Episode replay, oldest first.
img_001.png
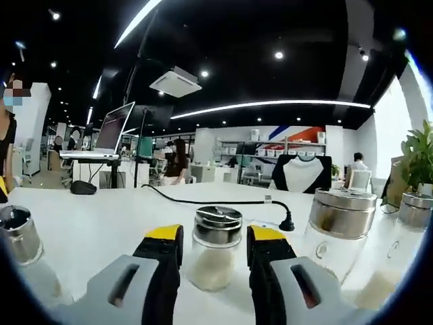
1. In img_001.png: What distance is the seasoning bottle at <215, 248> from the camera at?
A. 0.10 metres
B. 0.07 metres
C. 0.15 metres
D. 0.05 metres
A. 0.10 metres
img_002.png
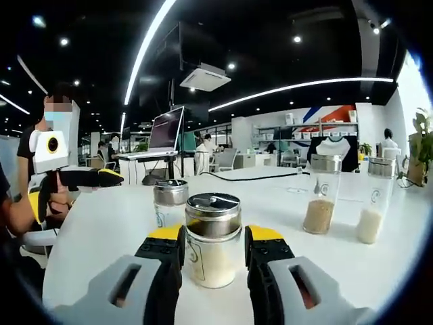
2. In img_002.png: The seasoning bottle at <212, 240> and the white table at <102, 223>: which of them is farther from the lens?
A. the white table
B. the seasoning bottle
A. the white table
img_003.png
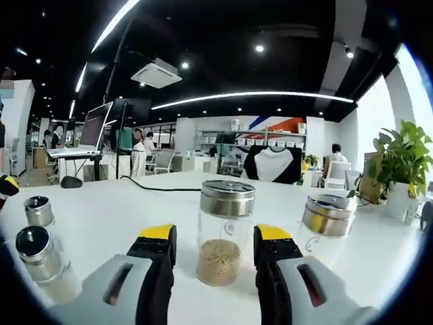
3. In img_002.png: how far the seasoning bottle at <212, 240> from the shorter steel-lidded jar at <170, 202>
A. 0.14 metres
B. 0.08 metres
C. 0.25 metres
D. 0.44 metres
B. 0.08 metres
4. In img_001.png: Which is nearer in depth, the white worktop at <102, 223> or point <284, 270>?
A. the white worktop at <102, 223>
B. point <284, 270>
B. point <284, 270>
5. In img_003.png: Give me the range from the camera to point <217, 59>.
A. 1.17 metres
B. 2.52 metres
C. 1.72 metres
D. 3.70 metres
B. 2.52 metres
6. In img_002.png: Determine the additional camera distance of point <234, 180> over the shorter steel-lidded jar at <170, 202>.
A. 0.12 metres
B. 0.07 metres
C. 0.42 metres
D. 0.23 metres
C. 0.42 metres
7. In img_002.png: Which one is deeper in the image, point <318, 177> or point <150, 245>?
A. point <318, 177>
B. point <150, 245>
A. point <318, 177>
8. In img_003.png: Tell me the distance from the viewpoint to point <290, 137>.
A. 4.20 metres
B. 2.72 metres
A. 4.20 metres
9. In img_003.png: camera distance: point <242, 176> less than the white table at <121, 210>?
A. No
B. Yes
A. No
